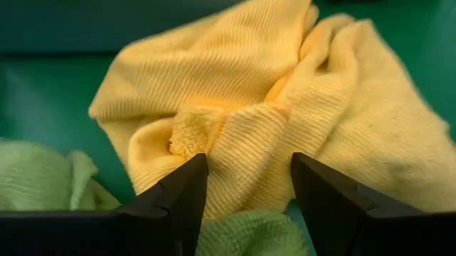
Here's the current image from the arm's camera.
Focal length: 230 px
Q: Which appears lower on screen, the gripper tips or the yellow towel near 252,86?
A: the gripper tips
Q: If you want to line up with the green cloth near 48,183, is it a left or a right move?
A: left
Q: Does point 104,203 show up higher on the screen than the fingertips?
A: no
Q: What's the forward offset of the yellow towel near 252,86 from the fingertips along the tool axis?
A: 22 mm
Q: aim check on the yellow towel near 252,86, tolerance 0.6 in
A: no
